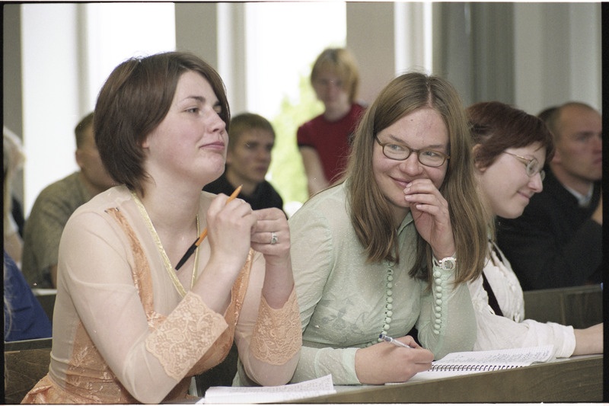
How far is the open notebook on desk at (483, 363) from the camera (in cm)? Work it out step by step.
Edge pixels: (414, 375), (555, 357)
Physical size ~ 24.5 cm
Size in pixels = sqrt((555 - 414)**2 + (375 - 357)**2) = 142 px
Focal length ~ 1980 px
Depth = focal length * physical size / size in pixels = 1980 * 24.5 / 142 = 341.6 cm
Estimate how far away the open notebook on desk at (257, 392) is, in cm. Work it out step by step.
Edge pixels: (197, 402), (334, 387)
Physical size ~ 22.2 cm
Size in pixels = sqrt((334 - 197)**2 + (402 - 387)**2) = 138 px
Depth = focal length * physical size / size in pixels = 1980 * 22.2 / 138 = 318.5 cm
